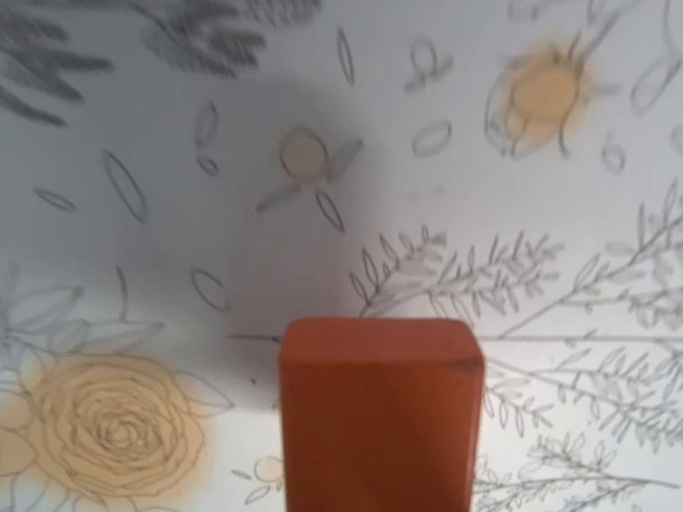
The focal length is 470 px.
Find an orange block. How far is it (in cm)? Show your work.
Position in the image: (382, 381)
Edges: (286, 495), (471, 495)
Size in the image = 471 - 286 = 185 px
Physical size ≈ 3.0 cm
Depth = focal length * physical size / size in the image = 470 * 3.0 / 185 = 7.6 cm
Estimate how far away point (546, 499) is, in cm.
13.9
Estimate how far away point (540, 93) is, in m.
0.09
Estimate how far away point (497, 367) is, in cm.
11.8
